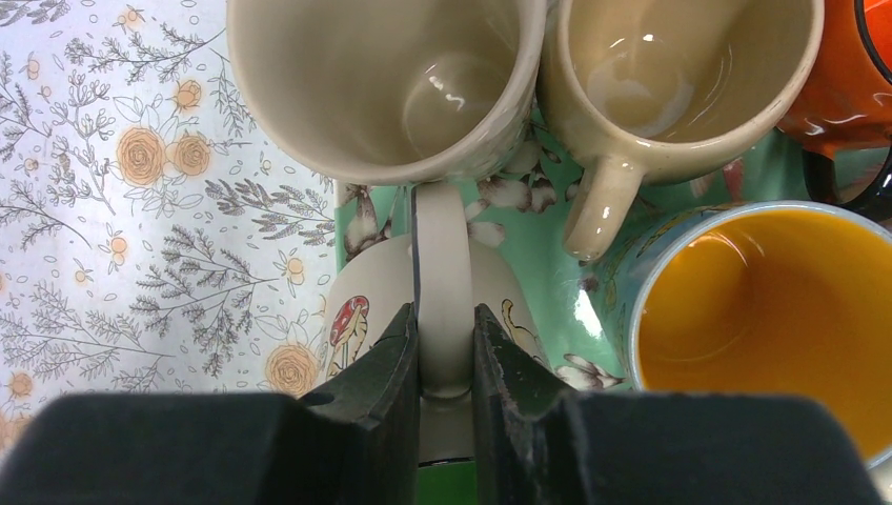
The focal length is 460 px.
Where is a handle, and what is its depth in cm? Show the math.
Pixel: (611, 179)
Edges: (578, 259), (620, 158)
Apparent size = √((620 - 578)² + (259 - 158)²) = 109 px
Actual size ≈ 4.3 cm
Depth = focal length · actual size / apparent size = 460 · 4.3 / 109 = 18.1 cm
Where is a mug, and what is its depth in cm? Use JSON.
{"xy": [673, 76], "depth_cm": 23.2}
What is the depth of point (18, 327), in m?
0.345
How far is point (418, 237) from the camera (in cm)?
12.2
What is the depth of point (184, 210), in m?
0.307
